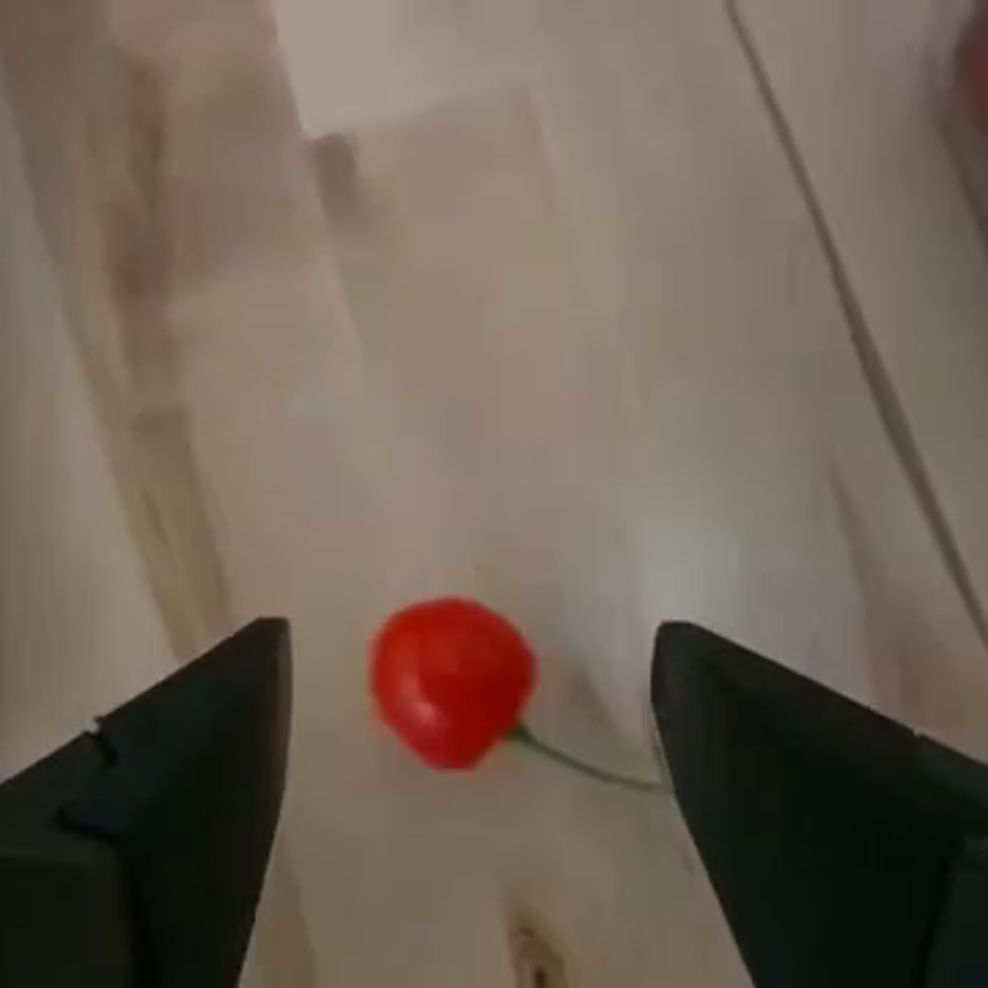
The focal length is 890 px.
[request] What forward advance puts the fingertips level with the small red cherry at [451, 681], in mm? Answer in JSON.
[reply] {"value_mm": 16}
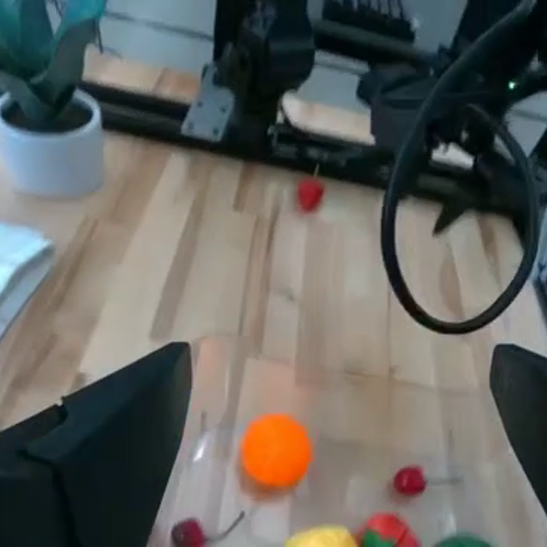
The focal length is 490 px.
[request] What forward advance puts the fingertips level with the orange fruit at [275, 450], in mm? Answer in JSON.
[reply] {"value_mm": 190}
